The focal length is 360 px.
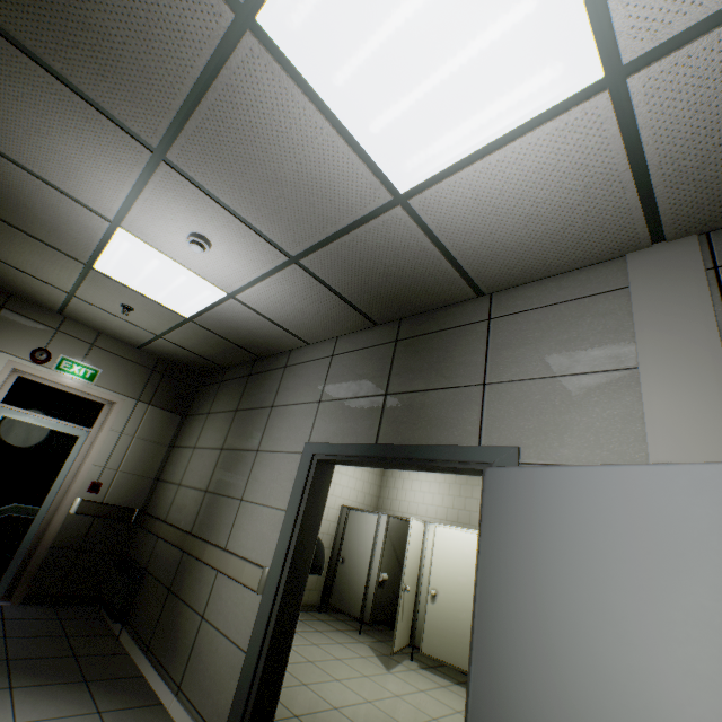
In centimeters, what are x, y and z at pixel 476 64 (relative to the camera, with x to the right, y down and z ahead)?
(44, -113, 138)

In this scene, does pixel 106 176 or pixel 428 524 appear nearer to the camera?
pixel 106 176

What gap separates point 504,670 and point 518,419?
1.13 m

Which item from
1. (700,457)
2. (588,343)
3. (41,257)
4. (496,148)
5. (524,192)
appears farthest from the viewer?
(41,257)

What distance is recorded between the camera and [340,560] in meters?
7.06

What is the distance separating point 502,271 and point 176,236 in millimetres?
2377

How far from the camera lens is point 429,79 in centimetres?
146

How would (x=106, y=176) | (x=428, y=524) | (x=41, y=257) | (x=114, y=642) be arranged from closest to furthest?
(x=106, y=176) < (x=41, y=257) < (x=114, y=642) < (x=428, y=524)

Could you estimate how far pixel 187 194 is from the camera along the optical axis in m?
2.32

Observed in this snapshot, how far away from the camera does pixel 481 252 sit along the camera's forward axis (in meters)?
2.22

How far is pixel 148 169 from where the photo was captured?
2.22 m

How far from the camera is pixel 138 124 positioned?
1.93 meters

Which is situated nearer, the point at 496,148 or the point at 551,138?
the point at 551,138

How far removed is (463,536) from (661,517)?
16.5 feet

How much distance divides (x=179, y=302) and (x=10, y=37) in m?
2.26

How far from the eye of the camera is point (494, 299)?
2.53 m

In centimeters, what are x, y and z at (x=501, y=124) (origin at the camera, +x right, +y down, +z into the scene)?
(60, -101, 155)

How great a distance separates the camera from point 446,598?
17.8ft

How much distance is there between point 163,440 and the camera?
18.0 feet

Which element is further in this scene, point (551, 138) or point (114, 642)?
point (114, 642)

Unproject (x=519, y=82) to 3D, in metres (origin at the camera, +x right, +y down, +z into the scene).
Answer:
(0.62, -1.08, 1.40)

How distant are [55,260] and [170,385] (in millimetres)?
2596

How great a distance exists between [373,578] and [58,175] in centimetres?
693
